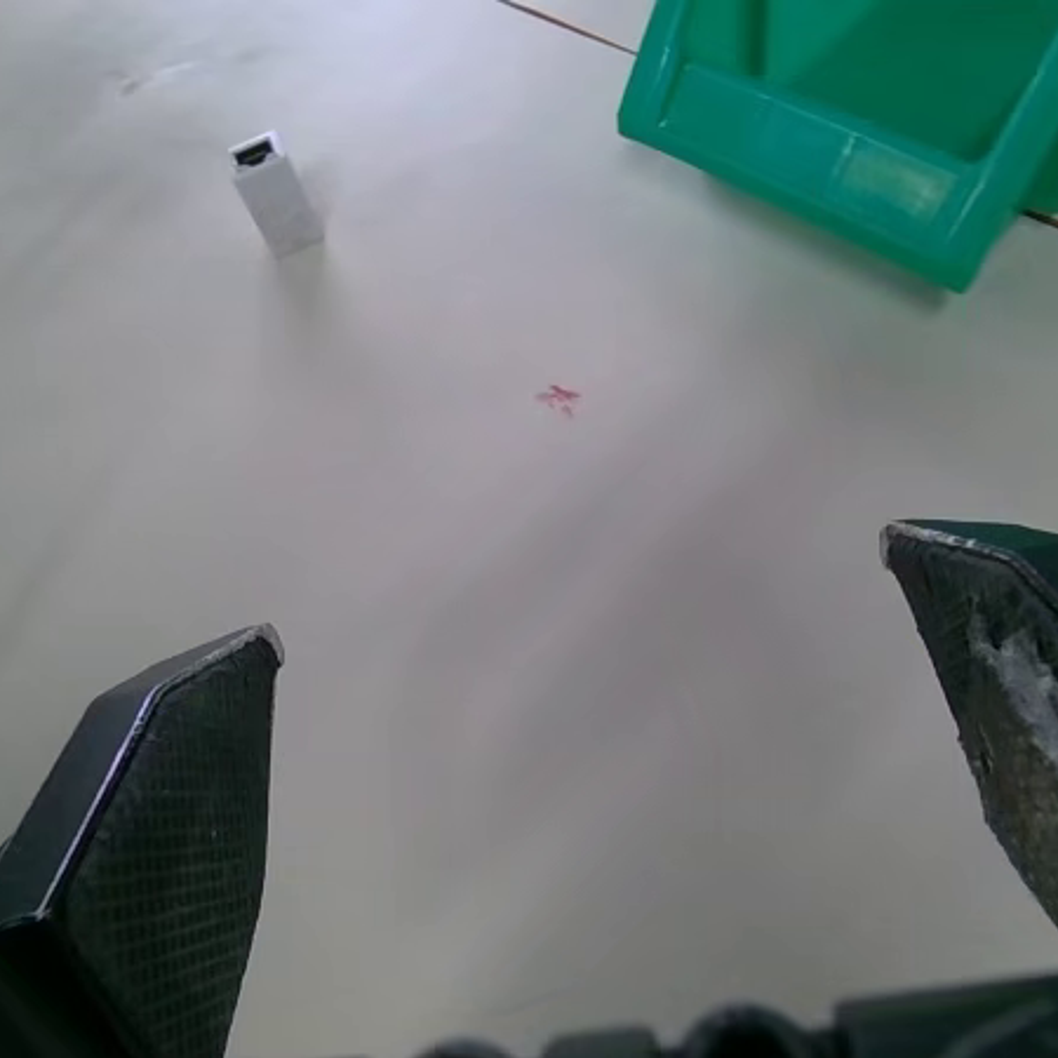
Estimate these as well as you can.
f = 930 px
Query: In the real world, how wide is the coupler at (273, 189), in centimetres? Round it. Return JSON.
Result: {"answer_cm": 2}
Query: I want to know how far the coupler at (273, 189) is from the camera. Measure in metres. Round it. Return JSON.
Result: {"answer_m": 0.30}
